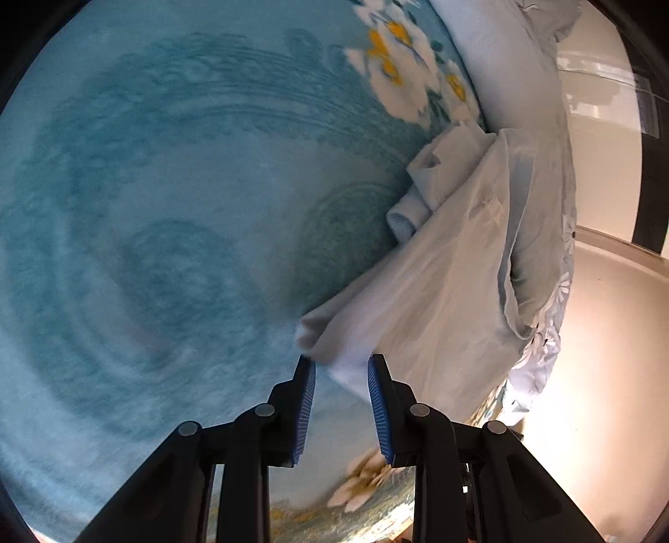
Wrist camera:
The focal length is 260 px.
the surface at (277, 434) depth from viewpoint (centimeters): 7.1
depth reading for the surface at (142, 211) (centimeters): 7.0
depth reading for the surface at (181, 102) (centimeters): 6.3
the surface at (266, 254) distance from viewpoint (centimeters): 11.6
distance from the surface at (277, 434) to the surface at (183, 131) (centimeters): 11.1
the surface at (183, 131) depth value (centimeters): 6.9
